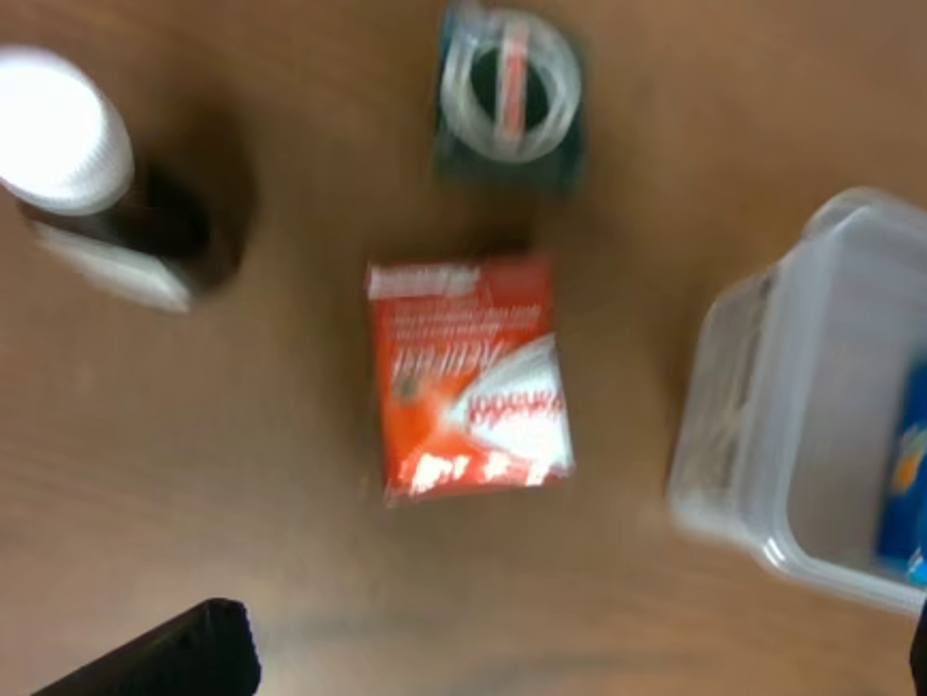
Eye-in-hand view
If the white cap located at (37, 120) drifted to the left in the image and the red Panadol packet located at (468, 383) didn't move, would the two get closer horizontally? no
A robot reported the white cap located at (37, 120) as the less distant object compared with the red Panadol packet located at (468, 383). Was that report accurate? yes
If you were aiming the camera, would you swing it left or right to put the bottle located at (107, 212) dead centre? left
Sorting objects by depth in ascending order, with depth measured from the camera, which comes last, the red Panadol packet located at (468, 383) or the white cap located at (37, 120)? the red Panadol packet
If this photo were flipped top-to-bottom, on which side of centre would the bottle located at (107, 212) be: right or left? left
